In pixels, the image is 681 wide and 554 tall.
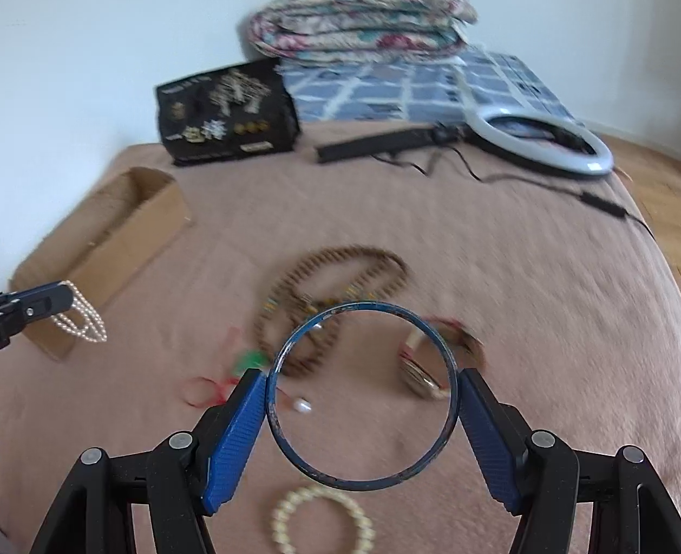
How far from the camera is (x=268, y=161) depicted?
47.6 centimetres

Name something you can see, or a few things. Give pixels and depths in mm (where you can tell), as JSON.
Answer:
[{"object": "dark blue bangle", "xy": [364, 398]}, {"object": "cardboard box", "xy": [114, 239], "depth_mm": 294}]

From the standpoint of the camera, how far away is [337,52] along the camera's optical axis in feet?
3.06

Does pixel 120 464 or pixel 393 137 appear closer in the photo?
pixel 120 464

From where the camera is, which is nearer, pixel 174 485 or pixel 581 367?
pixel 174 485

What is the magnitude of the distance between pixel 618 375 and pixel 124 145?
0.94 metres

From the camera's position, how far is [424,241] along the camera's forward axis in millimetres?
313

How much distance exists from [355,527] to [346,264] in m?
0.22

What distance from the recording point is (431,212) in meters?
0.34

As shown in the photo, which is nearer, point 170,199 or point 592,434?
point 592,434

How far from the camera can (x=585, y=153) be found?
418mm

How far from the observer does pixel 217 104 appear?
1.458ft

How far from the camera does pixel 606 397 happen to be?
0.584ft

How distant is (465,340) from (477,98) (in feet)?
2.14

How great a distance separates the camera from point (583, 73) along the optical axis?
1.02 m

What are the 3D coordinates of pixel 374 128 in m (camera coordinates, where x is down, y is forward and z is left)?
(-0.240, 0.500, -0.053)

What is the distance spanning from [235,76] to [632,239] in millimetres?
575

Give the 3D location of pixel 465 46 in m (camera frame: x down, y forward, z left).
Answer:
(-0.744, 0.826, -0.386)
